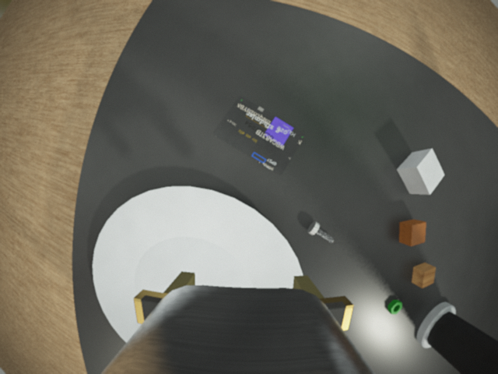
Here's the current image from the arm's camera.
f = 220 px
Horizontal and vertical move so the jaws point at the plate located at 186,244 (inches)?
left by 2.5 inches, then up by 0.2 inches
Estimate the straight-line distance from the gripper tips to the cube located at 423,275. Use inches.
approximately 10.0 inches
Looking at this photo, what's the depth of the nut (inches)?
approximately 9.0 inches
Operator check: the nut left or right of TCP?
right
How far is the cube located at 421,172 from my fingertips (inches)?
approximately 8.7 inches
